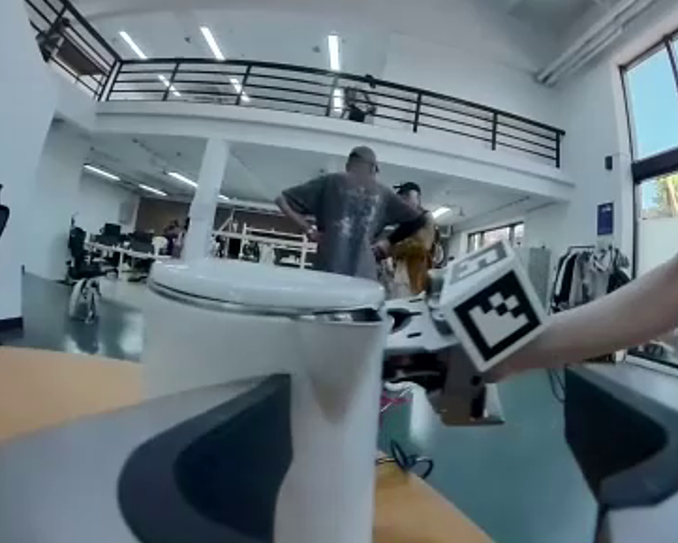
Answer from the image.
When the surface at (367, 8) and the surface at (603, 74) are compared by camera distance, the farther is the surface at (367, 8).
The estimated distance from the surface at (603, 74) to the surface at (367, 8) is 417 cm.
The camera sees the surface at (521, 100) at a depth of 368 cm.
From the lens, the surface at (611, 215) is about 262 cm away.
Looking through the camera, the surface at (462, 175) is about 357 cm away.
